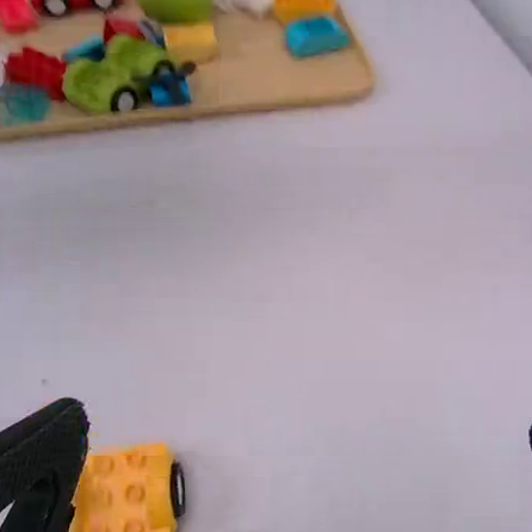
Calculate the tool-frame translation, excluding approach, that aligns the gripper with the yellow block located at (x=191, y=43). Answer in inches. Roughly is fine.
Left by 5 in / up by 2 in
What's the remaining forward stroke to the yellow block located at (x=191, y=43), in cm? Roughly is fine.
42 cm
